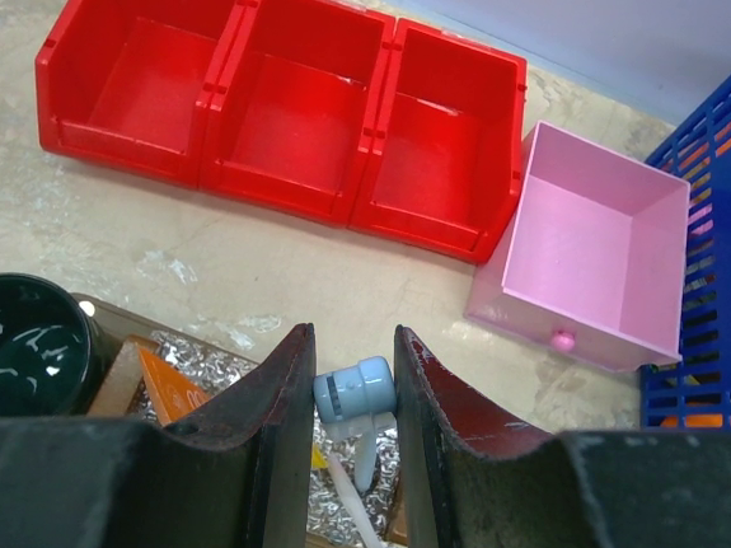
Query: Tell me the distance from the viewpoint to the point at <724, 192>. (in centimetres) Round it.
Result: 40 centimeters.
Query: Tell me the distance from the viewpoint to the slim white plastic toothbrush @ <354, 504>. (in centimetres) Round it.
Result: 27 centimeters.
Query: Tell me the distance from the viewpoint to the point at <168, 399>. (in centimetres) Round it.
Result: 20 centimeters.
